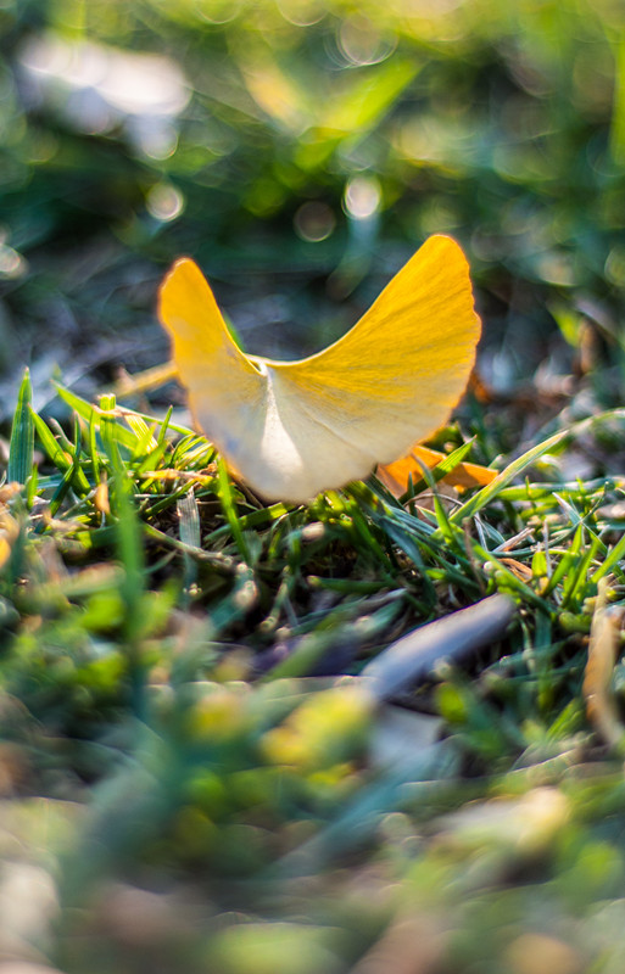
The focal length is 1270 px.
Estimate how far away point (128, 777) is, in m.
0.186
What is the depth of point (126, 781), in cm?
18.5
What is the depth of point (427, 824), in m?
0.189
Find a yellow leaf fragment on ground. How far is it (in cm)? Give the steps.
Pixel: (331, 382)
Edge pixels: (193, 412), (478, 339)
Span in pixels = √((478 - 193)² + (412 - 339)²) = 294 px
Actual span ≈ 5.2 cm
Distance = focal length · actual span / span in pixels = 1270 · 5.2 / 294 = 22.5 cm
